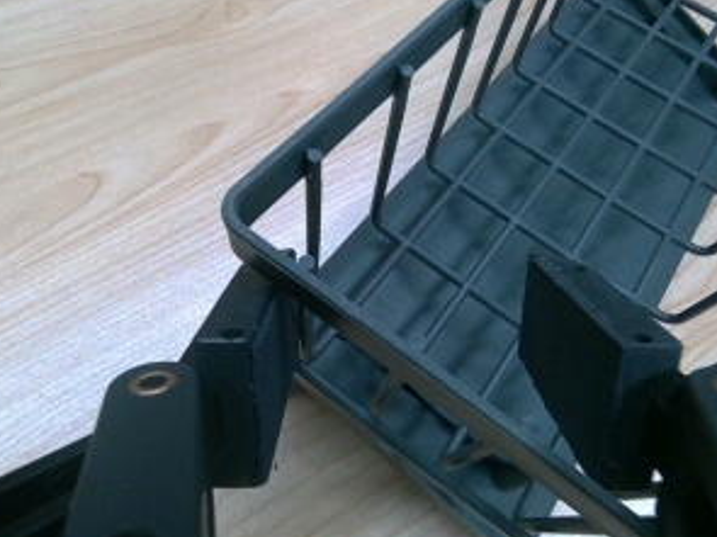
How far into the scene is the surface at (353, 69), counting from the camera?
Answer:
approximately 237 mm
How long would a straight line from the surface at (353, 69) to the surface at (472, 484) be?
Answer:
approximately 180 mm
How far back from the lens is the surface at (472, 484)?
Answer:
approximately 137 mm
At what distance from the camera does the surface at (137, 149) appear?
Answer:
approximately 206 mm
